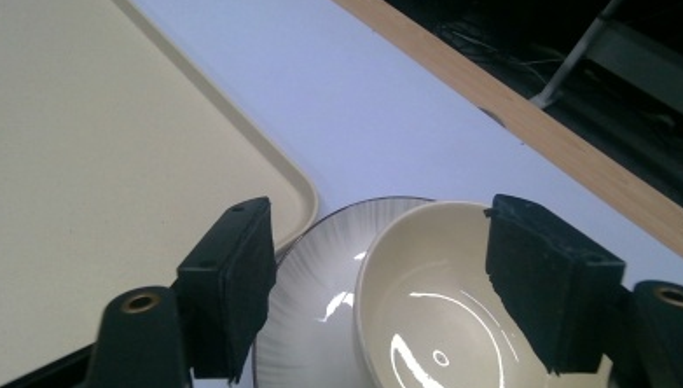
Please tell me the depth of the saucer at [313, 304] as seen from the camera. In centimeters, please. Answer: It's roughly 20.7cm from the lens.
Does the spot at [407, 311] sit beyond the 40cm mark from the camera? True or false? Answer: false
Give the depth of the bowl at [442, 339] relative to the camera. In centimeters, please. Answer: That's 20.1cm.
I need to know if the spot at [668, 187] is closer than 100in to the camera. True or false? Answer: true
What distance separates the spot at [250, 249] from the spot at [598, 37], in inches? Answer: Roughly 66.6in in a straight line.
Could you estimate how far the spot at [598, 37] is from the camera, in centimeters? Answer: Approximately 135.4cm.
